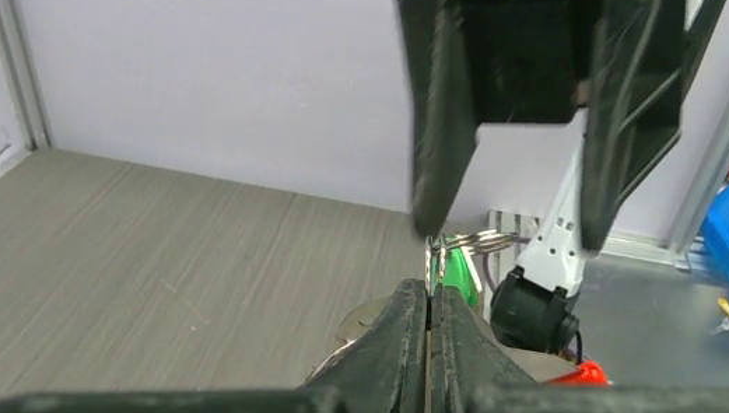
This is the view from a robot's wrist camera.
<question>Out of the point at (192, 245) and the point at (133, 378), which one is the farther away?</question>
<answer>My answer is the point at (192, 245).</answer>
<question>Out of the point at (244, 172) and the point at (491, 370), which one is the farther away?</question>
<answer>My answer is the point at (244, 172).</answer>
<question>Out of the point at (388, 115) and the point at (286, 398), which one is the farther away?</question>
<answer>My answer is the point at (388, 115).</answer>
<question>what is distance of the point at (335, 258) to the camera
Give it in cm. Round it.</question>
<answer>It's 83 cm away.</answer>
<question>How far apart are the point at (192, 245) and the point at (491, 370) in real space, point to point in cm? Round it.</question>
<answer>approx 79 cm</answer>
